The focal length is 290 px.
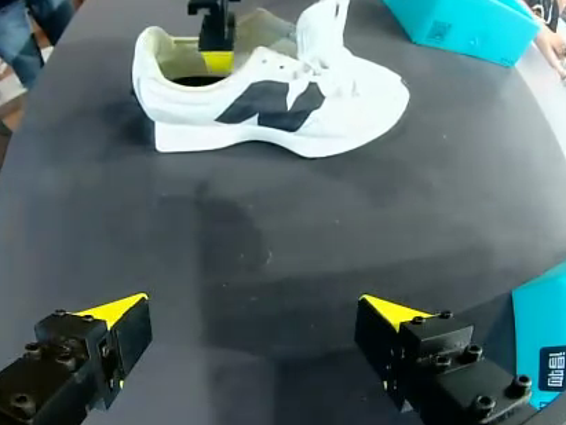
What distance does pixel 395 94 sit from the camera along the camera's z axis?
0.273 meters

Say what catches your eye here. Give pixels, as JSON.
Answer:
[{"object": "tongue", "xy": [327, 2]}]

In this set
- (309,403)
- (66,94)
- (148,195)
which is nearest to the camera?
(309,403)

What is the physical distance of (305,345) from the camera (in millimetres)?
234

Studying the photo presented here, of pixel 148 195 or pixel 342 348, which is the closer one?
pixel 342 348

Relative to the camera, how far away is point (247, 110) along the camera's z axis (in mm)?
238

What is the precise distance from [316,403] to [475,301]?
200mm

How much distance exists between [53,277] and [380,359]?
0.987 feet

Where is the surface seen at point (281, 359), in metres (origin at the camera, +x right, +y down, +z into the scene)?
(0.001, 0.127, 0.227)

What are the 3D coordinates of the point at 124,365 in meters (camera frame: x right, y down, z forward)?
(-0.054, 0.056, 0.081)

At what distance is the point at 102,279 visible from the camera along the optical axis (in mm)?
232

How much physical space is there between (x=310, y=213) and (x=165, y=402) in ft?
0.732

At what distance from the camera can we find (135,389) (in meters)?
0.201

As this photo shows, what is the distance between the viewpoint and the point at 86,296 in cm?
22.3

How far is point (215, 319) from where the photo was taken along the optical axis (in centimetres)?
23.4

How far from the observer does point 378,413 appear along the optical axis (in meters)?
0.214

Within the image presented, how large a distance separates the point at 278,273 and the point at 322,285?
0.136ft

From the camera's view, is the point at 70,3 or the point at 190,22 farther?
the point at 70,3
